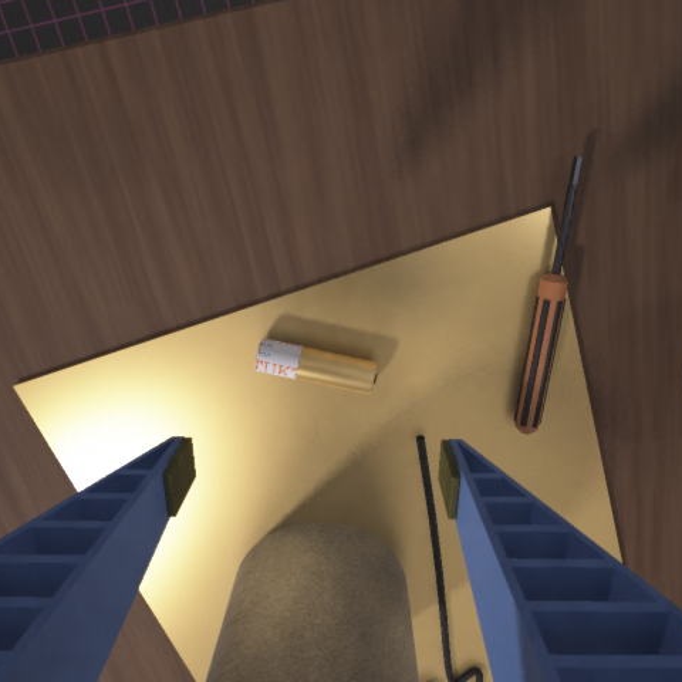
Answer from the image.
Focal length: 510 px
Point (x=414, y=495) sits 117 mm from the gripper's fingertips.
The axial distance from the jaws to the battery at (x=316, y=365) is 68 mm.
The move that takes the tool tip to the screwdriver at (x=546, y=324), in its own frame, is 89 mm right, 17 mm up and 72 mm forward.
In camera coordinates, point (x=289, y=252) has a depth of 211 mm.
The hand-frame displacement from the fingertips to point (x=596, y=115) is 103 mm right, 96 mm up and 86 mm forward.
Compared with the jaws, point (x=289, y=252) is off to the left.
